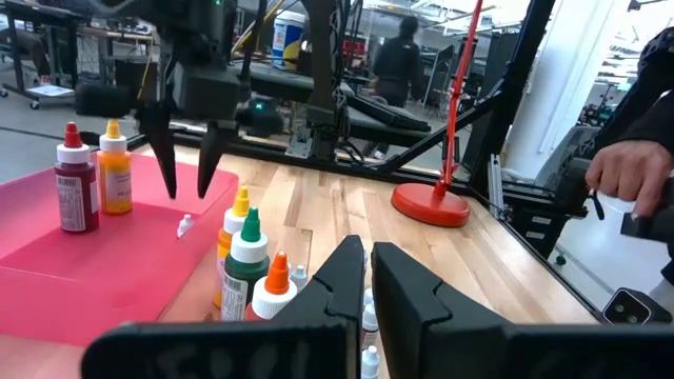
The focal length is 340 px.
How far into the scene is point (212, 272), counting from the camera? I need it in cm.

37.1 cm.

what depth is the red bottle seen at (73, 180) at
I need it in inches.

14.6 in.

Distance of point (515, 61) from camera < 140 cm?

Yes.

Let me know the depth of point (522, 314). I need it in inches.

15.8 in.

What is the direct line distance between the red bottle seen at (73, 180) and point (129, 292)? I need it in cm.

19.8 cm.

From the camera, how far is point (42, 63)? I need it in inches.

134.6 in.

